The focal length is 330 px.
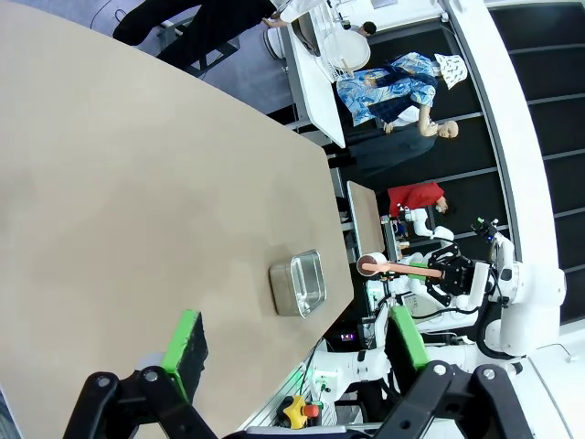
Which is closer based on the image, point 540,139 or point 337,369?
point 337,369

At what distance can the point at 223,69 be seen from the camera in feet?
7.398

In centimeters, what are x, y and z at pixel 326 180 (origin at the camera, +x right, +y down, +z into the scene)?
(13.0, -16.1, 120.5)

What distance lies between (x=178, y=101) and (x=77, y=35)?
0.205m

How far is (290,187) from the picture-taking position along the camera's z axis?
0.859 metres

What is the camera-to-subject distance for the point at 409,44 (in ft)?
12.925

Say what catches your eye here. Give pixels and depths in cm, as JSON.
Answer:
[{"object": "table", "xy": [137, 183], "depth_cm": 38.5}]

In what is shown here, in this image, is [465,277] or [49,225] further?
[465,277]

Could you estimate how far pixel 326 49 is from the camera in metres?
1.563

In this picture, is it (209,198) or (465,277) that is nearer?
(209,198)

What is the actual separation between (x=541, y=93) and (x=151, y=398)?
4560 mm

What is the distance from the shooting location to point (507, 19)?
9.947 feet

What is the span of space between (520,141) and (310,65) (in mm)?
3194

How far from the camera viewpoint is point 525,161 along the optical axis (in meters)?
3.185

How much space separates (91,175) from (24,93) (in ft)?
0.403

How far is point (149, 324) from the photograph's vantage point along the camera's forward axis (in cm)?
35.8

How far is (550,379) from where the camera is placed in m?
2.512

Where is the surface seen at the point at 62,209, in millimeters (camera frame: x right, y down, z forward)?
(-230, -15, 279)
